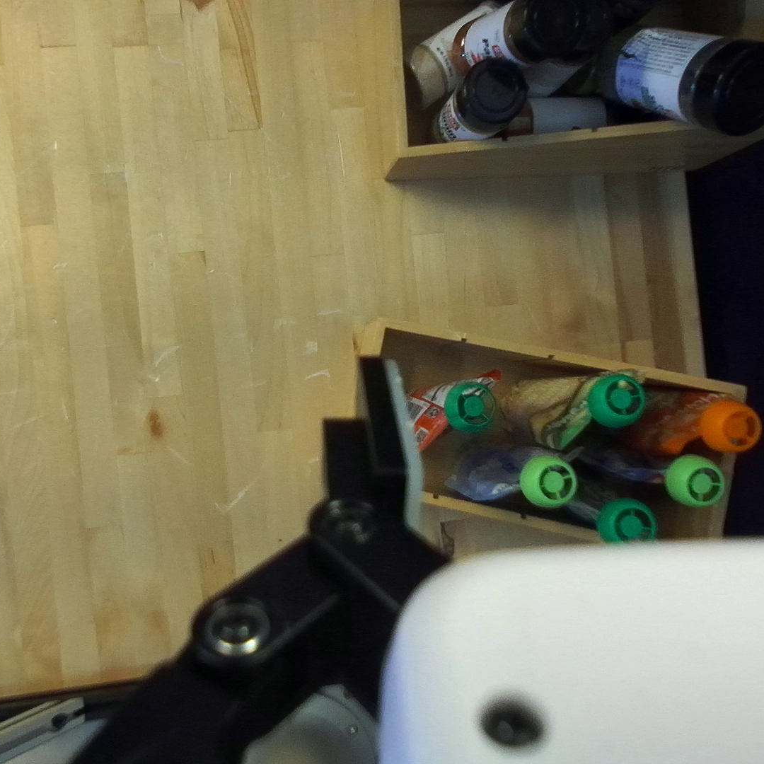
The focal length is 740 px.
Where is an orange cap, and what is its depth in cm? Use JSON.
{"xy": [730, 423], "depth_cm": 45.0}
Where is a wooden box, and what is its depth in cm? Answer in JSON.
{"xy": [664, 144], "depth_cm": 54.6}
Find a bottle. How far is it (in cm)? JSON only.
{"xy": [697, 78], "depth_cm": 45.9}
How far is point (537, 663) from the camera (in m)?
0.077
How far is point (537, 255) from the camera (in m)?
0.618
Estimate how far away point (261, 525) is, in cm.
59.5
